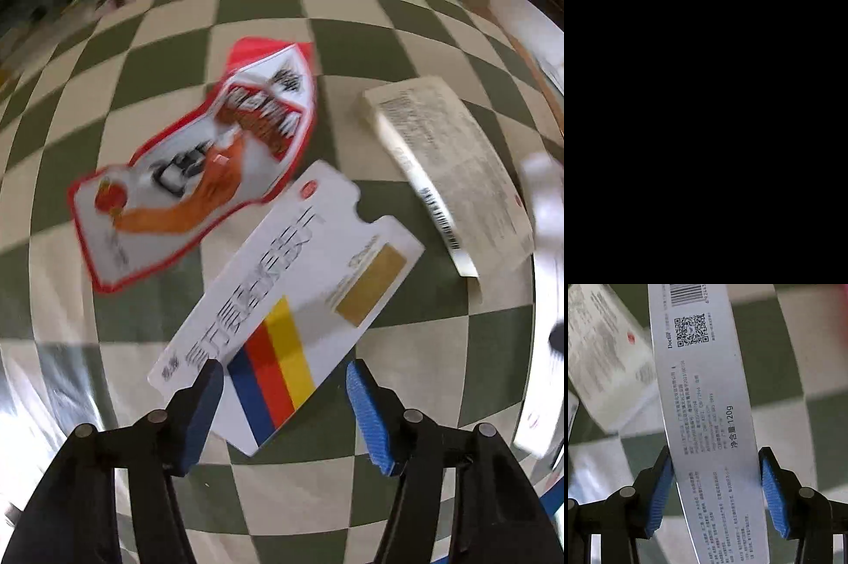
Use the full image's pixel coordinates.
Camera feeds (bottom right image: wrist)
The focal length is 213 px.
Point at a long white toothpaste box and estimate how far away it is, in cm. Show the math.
Position in the image: (704, 387)
Endpoints: (663, 421), (750, 408)
Apparent size = √((750 − 663)² + (421 − 408)²) = 88 px
Actual size ≈ 4.3 cm
Distance from the camera = focal length × actual size ÷ apparent size = 213 × 4.3 ÷ 88 = 10.4 cm
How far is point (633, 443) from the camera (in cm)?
15.4
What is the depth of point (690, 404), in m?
0.10
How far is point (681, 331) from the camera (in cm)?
10.3
